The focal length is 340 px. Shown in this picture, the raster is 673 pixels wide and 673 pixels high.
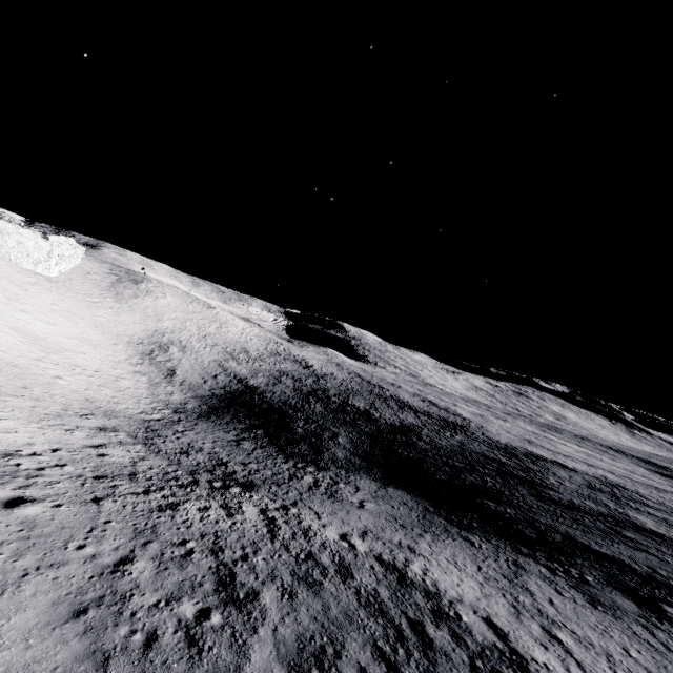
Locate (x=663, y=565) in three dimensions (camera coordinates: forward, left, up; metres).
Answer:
(25.23, -24.49, -17.15)

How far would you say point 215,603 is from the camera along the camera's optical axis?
10.8 meters

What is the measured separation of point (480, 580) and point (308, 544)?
9.32 meters

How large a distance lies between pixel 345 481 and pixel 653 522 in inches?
1324

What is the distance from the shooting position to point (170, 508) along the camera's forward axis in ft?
56.4

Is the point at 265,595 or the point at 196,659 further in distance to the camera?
the point at 265,595

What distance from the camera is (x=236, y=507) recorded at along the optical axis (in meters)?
20.2

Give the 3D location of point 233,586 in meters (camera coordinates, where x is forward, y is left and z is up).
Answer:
(11.95, 3.64, -8.87)

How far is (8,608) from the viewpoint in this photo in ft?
27.0

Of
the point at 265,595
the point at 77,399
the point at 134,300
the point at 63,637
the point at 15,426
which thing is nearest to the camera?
the point at 63,637

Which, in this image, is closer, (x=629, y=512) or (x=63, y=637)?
(x=63, y=637)

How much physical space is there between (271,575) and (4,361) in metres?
36.7

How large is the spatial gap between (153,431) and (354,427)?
1232 inches

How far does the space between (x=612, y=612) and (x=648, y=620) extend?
1705mm

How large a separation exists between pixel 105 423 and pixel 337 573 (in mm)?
27310

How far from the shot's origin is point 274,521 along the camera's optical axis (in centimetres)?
1952

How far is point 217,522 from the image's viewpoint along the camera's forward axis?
17.2m

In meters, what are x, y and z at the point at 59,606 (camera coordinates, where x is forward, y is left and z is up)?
(8.78, 7.23, -7.04)

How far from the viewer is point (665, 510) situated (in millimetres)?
42594

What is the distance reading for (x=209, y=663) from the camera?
27.7ft

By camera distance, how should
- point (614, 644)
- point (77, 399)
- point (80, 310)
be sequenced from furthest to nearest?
point (80, 310) > point (77, 399) > point (614, 644)

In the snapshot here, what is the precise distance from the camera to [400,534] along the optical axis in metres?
22.2
